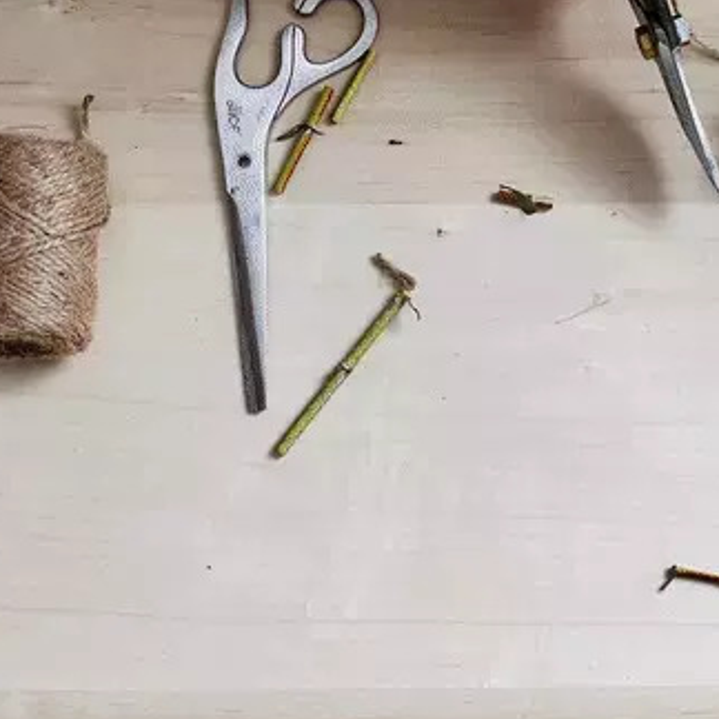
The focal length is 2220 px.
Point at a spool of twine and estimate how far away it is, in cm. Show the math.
Pixel: (29, 242)
Endpoints: (12, 358), (87, 98)
Span in the image = √((87 − 12)² + (358 − 98)²) = 271 px
Actual span ≈ 11.5 cm
Depth = focal length × actual span ÷ span in the image = 2220 × 11.5 ÷ 271 = 94.2 cm
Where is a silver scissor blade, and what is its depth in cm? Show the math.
Pixel: (249, 298)
Endpoints: (236, 196), (254, 413)
Span in the image = √((254 − 236)² + (413 − 196)²) = 218 px
Actual span ≈ 9.6 cm
Depth = focal length × actual span ÷ span in the image = 2220 × 9.6 ÷ 218 = 97.8 cm
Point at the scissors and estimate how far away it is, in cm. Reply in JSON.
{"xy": [256, 127], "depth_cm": 98.2}
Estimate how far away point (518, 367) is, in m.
0.977
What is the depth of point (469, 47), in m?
0.998
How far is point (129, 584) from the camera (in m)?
0.957
